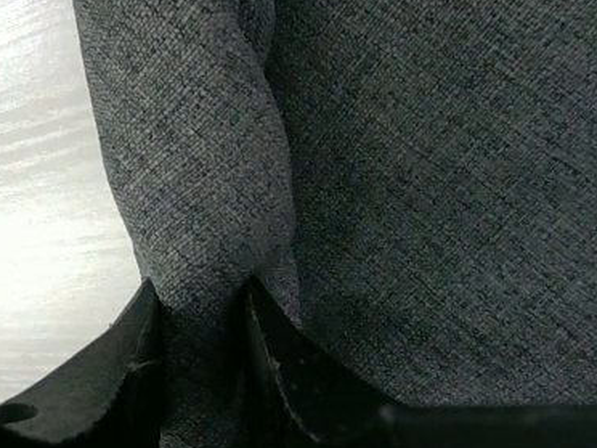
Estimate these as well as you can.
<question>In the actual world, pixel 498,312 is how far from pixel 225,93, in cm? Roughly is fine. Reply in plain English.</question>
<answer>I'd say 8 centimetres.</answer>
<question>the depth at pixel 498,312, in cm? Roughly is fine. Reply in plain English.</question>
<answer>I'd say 14 centimetres.</answer>
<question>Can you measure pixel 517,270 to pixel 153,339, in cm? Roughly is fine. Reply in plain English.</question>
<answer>Roughly 8 centimetres.</answer>
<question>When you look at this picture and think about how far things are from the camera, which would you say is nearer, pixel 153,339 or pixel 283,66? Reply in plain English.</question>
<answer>That would be pixel 153,339.</answer>
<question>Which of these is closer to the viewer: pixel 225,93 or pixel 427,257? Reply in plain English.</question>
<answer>pixel 225,93</answer>
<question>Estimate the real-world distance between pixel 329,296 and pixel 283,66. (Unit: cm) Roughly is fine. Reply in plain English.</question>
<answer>About 6 centimetres apart.</answer>
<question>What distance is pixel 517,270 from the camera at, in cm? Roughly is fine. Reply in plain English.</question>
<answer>It's 14 centimetres away.</answer>
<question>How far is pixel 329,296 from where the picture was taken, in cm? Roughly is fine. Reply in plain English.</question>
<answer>It's about 16 centimetres away.</answer>
